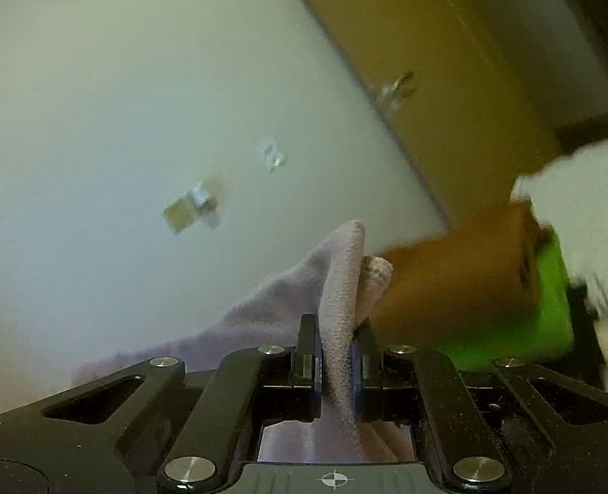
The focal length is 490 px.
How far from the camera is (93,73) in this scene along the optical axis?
1406 mm

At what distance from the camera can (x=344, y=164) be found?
1.700m

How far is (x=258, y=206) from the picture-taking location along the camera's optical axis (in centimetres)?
158.3

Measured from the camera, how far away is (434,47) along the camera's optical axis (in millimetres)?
1801

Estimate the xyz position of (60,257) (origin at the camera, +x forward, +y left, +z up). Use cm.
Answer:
(134.1, 72.9, -4.3)

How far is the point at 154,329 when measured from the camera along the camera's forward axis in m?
1.431

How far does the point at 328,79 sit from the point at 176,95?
0.549m

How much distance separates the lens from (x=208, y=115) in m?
1.534

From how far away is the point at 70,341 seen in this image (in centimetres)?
133.3

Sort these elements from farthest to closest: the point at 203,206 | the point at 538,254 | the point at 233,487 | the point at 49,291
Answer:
the point at 203,206
the point at 49,291
the point at 538,254
the point at 233,487

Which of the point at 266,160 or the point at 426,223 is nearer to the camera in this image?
the point at 266,160

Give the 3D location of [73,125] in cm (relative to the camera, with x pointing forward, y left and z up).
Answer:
(137.7, 72.6, 36.4)

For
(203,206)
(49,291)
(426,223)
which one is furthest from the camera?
(426,223)

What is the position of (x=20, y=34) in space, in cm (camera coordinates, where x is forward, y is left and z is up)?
(131.5, 95.9, 67.5)

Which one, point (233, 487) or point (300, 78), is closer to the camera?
point (233, 487)

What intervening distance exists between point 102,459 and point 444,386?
5.6cm

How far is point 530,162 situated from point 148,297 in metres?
1.630

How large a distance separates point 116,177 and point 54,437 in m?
1.479

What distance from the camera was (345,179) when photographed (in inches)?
66.88

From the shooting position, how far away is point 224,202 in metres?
1.538

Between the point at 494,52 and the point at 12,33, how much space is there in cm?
193.0

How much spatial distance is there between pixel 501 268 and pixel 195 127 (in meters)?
1.256
